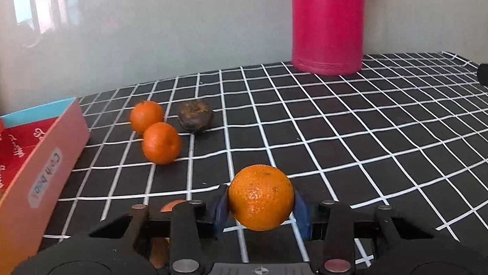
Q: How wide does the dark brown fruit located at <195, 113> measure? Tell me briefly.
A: Roughly 3.9 cm.
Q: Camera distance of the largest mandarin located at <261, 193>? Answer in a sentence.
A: The camera is 12.2 cm from the largest mandarin located at <261, 193>.
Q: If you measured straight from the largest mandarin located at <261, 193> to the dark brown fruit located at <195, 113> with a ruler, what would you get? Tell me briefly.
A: Roughly 18.5 cm.
